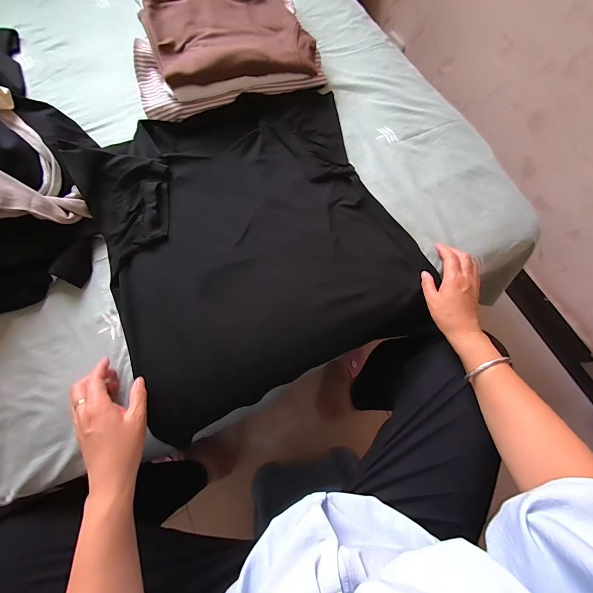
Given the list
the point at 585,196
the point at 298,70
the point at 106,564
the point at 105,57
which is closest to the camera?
the point at 106,564

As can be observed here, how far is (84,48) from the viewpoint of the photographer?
59.1 cm

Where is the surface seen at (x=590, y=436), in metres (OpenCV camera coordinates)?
(0.956, 0.454, 0.898)

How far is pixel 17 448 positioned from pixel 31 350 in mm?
125

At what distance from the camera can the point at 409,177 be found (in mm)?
510

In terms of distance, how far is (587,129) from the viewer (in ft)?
2.05

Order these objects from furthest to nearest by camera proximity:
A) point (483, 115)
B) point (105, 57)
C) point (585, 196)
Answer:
point (483, 115) → point (585, 196) → point (105, 57)

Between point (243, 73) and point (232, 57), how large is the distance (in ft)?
0.09

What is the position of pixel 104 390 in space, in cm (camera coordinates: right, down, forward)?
(-23.1, 11.3, 33.3)

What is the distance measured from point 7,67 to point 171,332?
0.64 meters

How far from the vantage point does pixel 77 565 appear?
26.6 cm

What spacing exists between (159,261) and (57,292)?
155mm

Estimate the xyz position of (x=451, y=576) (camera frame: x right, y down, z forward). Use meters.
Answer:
(0.119, 0.216, 0.213)

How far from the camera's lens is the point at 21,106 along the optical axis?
0.45m

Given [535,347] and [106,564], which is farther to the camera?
[535,347]

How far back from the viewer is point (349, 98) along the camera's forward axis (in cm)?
57.6

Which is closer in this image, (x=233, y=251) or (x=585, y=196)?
(x=233, y=251)

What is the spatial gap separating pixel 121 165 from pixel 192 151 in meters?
0.12

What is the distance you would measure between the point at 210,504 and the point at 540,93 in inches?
52.17

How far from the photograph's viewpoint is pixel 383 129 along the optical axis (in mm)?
545

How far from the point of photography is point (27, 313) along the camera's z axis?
1.335ft

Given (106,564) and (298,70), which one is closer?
(106,564)

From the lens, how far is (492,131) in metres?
0.80
